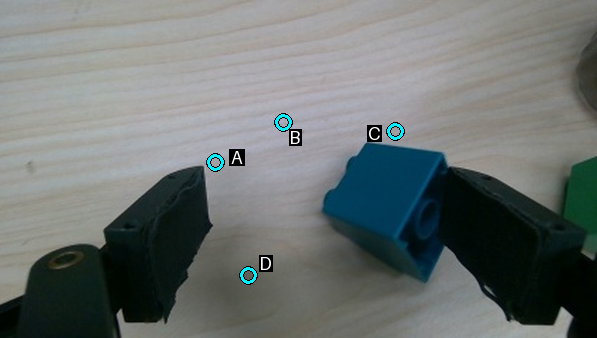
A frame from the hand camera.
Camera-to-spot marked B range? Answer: approximately 12.9 cm
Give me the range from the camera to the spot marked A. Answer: approximately 12.3 cm
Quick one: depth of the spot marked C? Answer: approximately 13.0 cm
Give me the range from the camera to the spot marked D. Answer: approximately 11.0 cm
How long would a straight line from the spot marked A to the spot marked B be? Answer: approximately 3.3 cm
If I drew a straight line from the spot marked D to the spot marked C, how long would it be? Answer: approximately 8.3 cm
